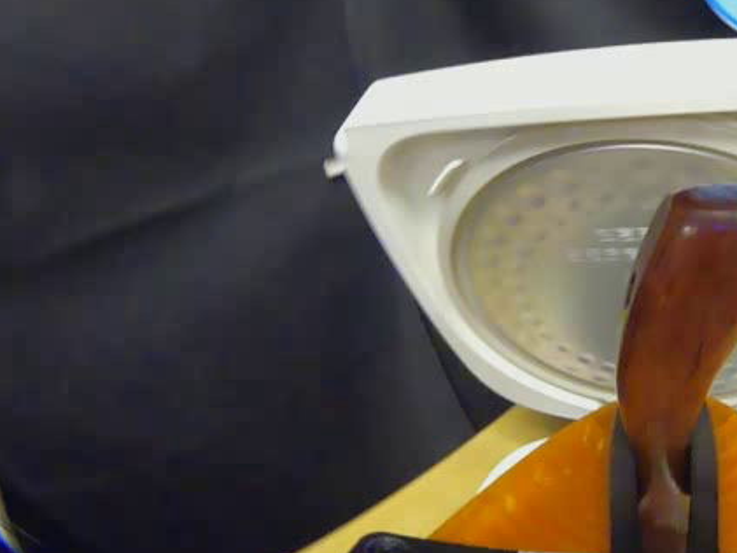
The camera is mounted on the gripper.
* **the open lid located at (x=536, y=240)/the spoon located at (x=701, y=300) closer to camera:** the spoon
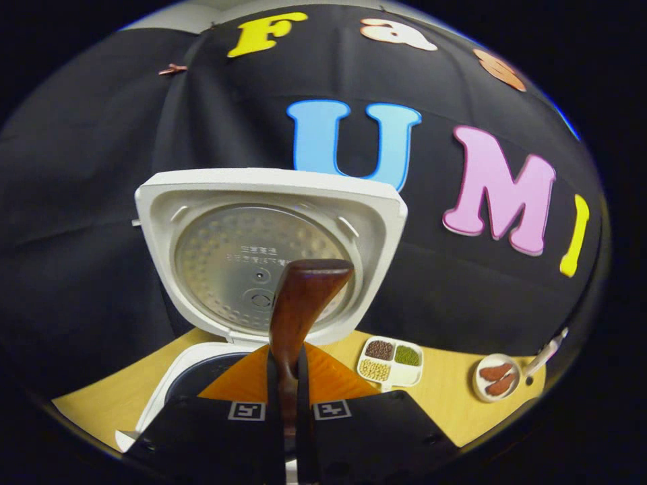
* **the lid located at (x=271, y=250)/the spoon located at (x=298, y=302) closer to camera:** the spoon
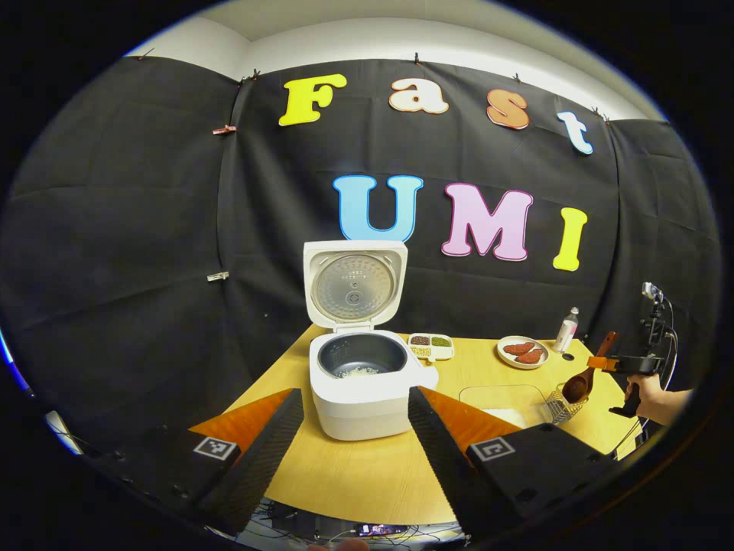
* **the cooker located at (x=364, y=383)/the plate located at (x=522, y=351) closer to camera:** the cooker
